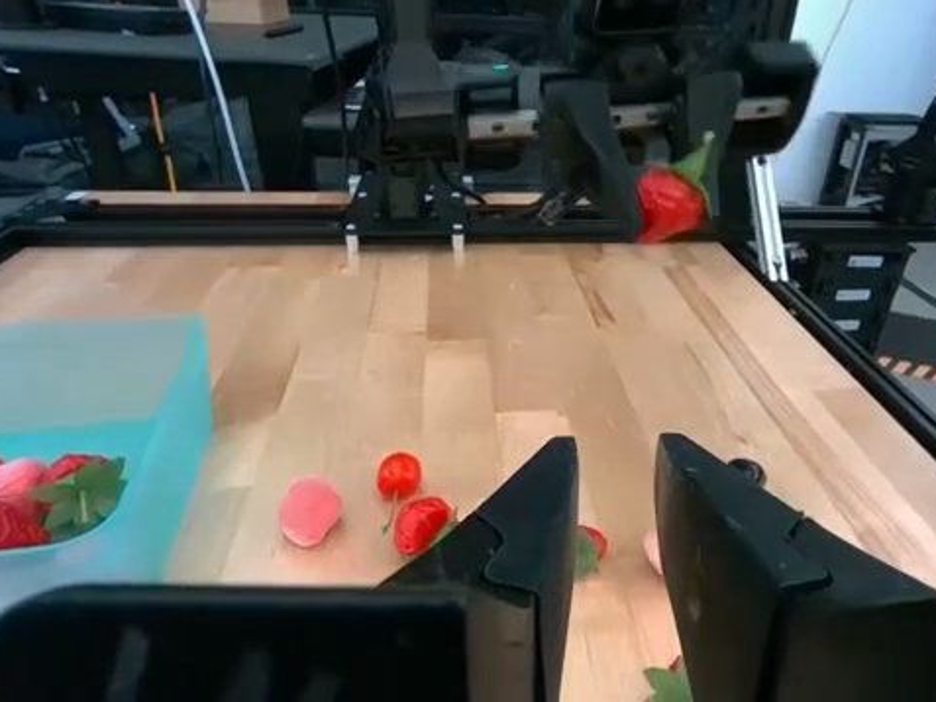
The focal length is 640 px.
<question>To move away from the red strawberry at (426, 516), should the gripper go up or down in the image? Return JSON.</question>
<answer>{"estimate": "up"}</answer>
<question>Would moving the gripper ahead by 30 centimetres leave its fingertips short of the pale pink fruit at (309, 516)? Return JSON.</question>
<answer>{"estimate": false}</answer>
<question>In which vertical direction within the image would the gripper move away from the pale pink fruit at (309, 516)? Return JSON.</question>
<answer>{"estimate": "up"}</answer>
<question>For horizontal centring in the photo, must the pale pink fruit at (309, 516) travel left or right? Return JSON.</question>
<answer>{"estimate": "right"}</answer>
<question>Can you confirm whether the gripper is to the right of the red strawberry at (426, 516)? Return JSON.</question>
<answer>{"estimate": true}</answer>
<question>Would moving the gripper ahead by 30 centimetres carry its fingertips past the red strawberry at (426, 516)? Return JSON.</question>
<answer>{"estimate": true}</answer>
